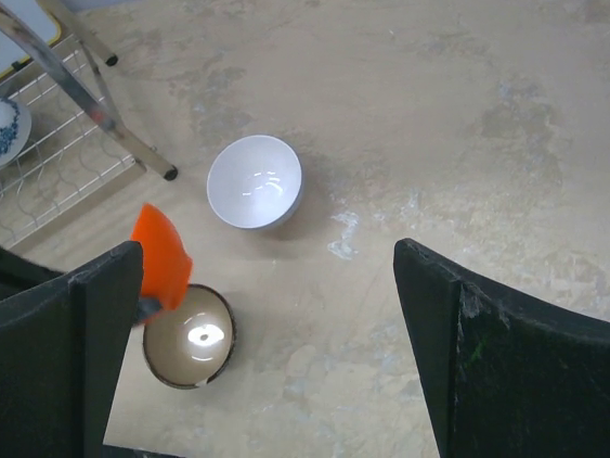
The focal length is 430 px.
For the white bowl seen at 255,178, is its width over 19 centimetres? (Y/N) -> N
What distance separates the white bowl seen at 255,178 from the camera? (in centimeters) No need to be exact. Use a full sentence. -> The distance from the camera to the white bowl seen at 255,178 is 54 centimetres.
How far into the scene is the brown bowl seen at 190,341, counting from the camera? (in centimeters) No need to be exact. Use a full sentence. -> Seen from the camera, the brown bowl seen at 190,341 lies at a depth of 52 centimetres.
